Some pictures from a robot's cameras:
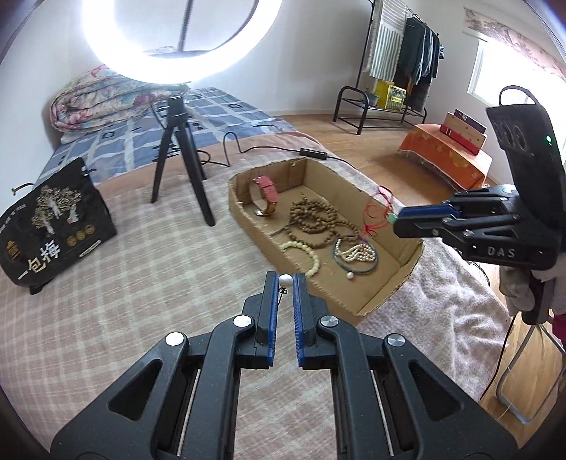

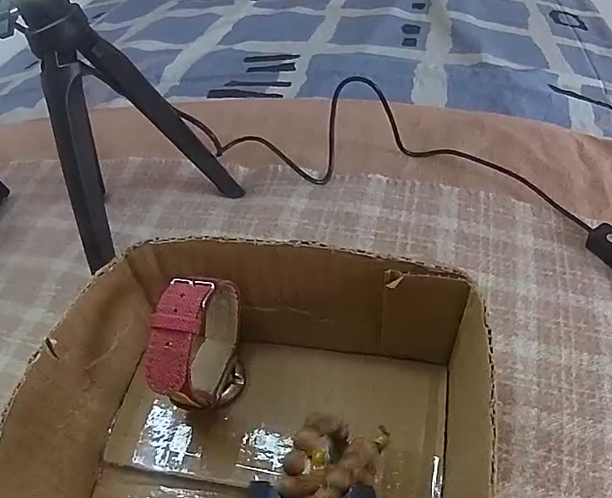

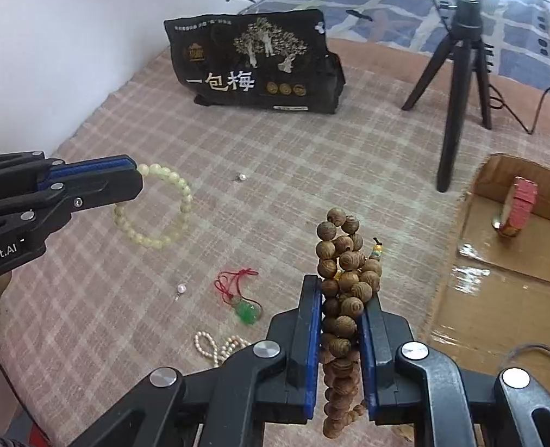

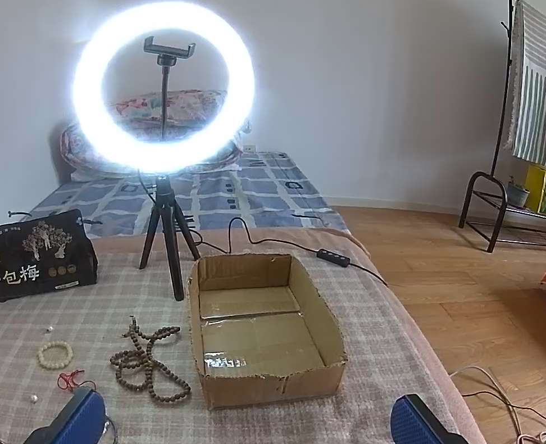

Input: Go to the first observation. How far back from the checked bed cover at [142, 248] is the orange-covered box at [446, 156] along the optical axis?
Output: The orange-covered box at [446, 156] sits 912 mm further back.
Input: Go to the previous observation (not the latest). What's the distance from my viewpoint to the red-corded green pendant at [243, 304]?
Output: 301 mm or so.
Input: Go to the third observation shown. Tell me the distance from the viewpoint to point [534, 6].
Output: Estimated at 557 mm.
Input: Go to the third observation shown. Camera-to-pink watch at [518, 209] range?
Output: 229 mm or so.
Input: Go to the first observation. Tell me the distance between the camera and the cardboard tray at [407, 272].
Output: I'd estimate 226 mm.
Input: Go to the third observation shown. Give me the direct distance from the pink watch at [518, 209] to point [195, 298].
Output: It comes to 309 mm.
